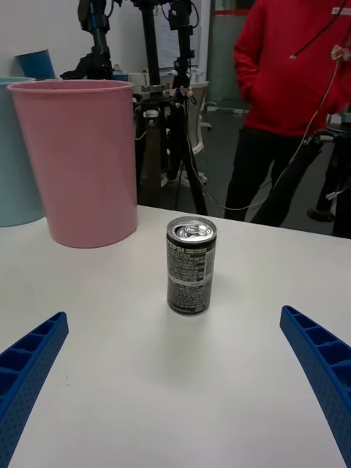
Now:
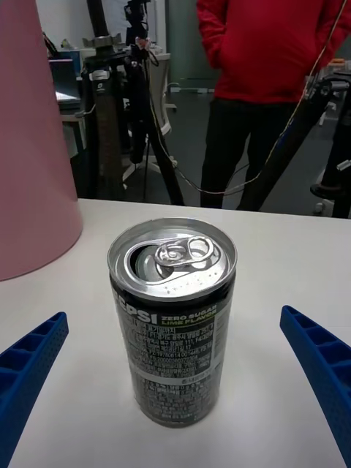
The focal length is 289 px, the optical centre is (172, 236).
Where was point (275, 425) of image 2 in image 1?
[233, 319]
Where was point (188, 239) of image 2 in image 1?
[198, 224]
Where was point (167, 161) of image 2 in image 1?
[196, 180]
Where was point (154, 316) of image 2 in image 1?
[183, 249]
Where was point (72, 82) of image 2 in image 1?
hidden
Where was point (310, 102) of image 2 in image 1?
[306, 147]
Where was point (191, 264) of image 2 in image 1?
[198, 233]
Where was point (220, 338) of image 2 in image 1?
[208, 266]
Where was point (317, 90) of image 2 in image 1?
[312, 139]
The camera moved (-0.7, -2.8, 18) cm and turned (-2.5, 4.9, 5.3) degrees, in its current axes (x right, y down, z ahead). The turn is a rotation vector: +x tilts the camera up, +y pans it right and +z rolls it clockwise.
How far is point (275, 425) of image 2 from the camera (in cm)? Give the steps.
In image 1: (233, 319)
Lens distortion: too large to triangulate
Depth ≈ 15.3 cm
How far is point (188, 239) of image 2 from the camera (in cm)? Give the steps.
In image 1: (198, 224)
Lens distortion: small
Corrected for the turn = (198, 224) rotated by (2.5, -4.9, -5.3) degrees = (171, 210)
Shift in y = 210 - 239 = -29 px
Pixels from centre = 210 - 236 = -26 px
Depth = (focal length * move down - pixels from centre * move ahead) / shift = (289 * (-2.8) - (-26) * 18) / (-29) = (-809.2 - (-468)) / (-29) = -341.2 / (-29) = 11.8 cm
